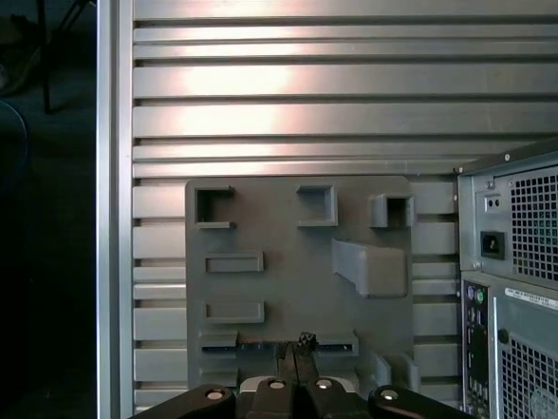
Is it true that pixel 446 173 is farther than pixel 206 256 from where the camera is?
Yes

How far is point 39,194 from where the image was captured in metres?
1.152

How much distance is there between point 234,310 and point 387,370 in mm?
145

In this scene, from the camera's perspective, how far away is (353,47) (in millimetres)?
376

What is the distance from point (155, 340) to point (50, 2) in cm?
127.1

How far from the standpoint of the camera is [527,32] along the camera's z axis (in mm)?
382

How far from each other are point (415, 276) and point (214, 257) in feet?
0.642

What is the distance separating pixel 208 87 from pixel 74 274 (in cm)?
99.8

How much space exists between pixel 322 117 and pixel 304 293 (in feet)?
0.566

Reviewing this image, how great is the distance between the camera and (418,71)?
1.239 ft

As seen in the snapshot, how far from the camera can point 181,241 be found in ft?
1.203

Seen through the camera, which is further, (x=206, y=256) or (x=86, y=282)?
(x=86, y=282)

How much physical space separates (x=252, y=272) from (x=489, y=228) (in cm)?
21.9

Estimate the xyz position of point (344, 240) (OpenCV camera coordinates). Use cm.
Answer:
(6.0, 2.9, 34.8)

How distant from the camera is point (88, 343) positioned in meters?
1.123

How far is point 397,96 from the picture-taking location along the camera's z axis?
378mm

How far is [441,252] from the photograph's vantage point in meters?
0.372

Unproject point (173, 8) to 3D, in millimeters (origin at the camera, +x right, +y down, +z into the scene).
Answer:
(-107, -203, 375)

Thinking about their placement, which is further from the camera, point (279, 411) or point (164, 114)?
point (164, 114)

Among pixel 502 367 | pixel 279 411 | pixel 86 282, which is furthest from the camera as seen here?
pixel 86 282

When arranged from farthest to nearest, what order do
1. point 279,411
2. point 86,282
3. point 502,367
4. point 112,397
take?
point 86,282 > point 112,397 > point 502,367 > point 279,411

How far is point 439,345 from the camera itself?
0.369 m

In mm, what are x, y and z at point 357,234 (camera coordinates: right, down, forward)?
(75, 24, 365)
